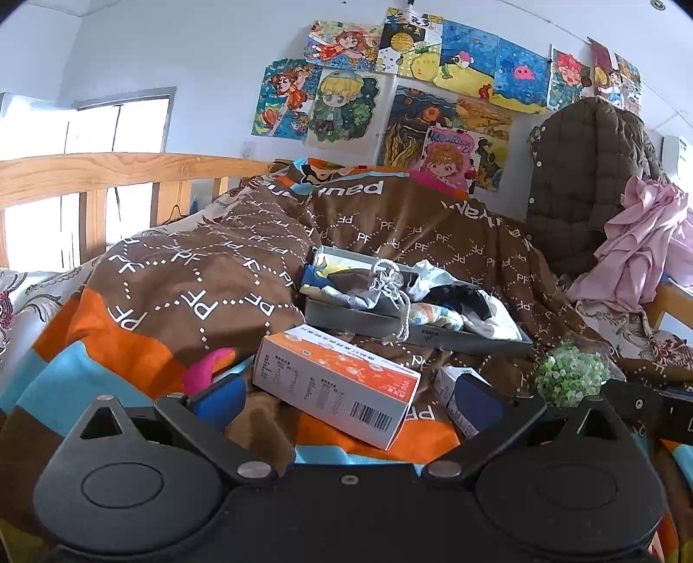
**what depth is the surface at <304, 441> at
Report lengths in mm.**
~224 millimetres.

**Find the distance between the surface at <600, 327> and the surface at <304, 441>. Report lengths in mm.**
~654 millimetres.

**For the surface at <243, 193> and the surface at <221, 355>, whose distance to the camera is larger?**
The surface at <243, 193>.

